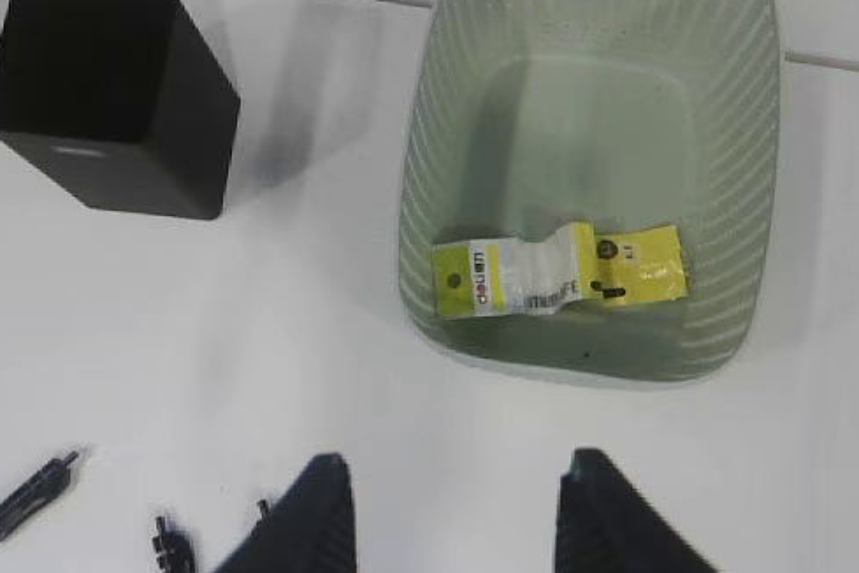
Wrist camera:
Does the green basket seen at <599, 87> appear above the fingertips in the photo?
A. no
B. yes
B. yes

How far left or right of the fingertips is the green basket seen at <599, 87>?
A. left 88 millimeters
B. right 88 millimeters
B. right 88 millimeters

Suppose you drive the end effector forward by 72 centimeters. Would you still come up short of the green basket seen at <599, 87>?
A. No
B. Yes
A. No

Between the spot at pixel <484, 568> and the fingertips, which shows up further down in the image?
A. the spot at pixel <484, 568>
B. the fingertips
A. the spot at pixel <484, 568>

